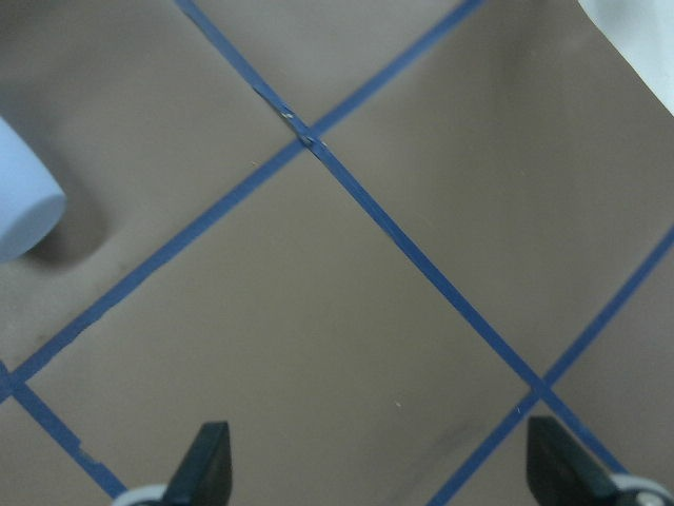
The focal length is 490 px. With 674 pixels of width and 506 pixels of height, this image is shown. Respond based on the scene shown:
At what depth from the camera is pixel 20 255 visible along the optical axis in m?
0.299

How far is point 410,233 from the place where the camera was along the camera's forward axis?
1.112 feet

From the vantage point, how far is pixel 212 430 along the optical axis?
138 millimetres

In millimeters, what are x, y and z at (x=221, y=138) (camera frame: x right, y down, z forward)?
(-78, -77, 326)

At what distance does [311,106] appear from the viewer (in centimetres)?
33.8

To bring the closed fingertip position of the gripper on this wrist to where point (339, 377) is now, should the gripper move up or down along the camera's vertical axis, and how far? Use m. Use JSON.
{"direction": "down", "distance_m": 0.023}

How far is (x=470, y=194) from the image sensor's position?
34.9cm

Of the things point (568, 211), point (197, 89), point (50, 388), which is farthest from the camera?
point (568, 211)

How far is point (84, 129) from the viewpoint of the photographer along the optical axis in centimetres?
31.3

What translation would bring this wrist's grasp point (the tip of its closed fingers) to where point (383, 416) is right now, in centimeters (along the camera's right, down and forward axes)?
(1.8, 4.9, 16.1)

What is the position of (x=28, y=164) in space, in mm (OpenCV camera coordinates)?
(-173, -50, 272)

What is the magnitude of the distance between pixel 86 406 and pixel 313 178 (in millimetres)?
201

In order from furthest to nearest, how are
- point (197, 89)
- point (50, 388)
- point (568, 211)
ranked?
1. point (568, 211)
2. point (197, 89)
3. point (50, 388)

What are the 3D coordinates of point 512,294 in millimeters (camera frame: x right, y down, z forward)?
(123, 28, 346)

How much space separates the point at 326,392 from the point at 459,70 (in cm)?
24.9

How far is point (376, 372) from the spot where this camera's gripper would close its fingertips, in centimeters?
16.6

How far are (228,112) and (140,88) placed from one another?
0.191 ft

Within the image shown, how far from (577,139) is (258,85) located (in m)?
0.239

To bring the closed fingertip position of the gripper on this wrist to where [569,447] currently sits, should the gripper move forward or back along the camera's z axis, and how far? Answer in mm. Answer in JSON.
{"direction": "back", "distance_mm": 37}

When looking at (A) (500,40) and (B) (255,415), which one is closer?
(B) (255,415)

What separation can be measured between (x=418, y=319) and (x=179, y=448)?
0.567ft

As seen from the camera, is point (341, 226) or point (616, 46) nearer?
point (341, 226)

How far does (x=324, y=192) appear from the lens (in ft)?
1.091

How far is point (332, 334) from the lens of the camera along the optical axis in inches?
12.70

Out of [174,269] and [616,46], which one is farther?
[616,46]

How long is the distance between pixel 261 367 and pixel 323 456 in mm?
70

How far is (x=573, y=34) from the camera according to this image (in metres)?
0.377
